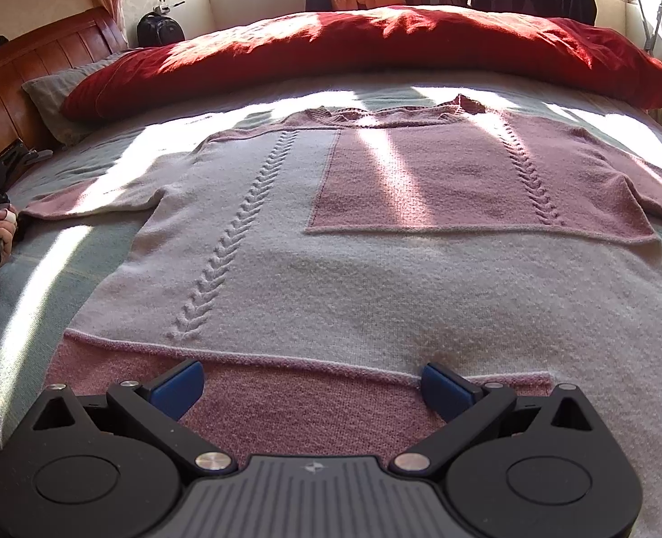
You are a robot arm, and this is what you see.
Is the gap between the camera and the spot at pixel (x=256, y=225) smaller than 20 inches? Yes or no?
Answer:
yes
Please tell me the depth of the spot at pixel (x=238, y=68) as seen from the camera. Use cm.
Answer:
64.8 centimetres
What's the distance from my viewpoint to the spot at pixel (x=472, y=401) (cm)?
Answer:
9.1 centimetres
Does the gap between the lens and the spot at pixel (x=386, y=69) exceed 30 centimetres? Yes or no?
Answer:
yes
